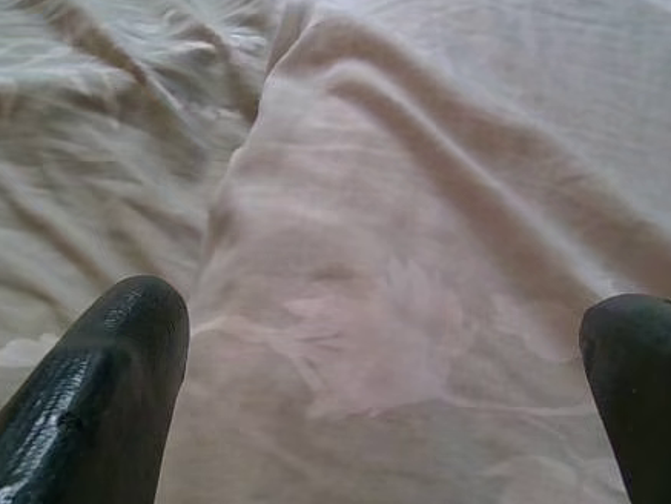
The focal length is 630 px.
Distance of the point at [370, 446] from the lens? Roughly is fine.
16 cm.
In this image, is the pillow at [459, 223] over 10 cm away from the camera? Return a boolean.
True
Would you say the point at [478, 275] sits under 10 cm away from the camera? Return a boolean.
False
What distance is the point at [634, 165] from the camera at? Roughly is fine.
23 cm.
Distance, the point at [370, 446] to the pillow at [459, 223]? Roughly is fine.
9 cm.
